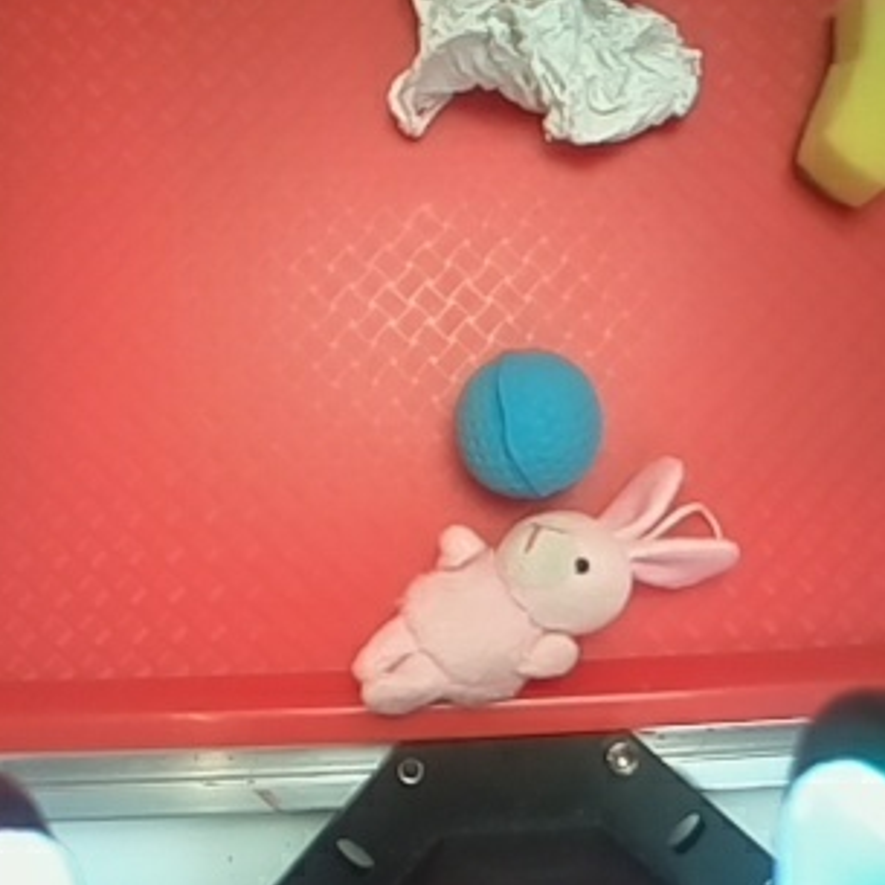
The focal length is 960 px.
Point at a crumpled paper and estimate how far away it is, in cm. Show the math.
Position in the image: (532, 44)
Endpoints: (419, 25), (690, 48)
Size in the image = √((690 - 419)² + (48 - 25)²) = 272 px
True size ≈ 8.2 cm
Depth = focal length × true size / size in the image = 960 × 8.2 / 272 = 28.9 cm
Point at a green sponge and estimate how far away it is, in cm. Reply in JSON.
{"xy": [880, 91], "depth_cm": 26.7}
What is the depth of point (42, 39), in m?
0.289
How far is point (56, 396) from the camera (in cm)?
28.3
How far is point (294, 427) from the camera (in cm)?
28.4
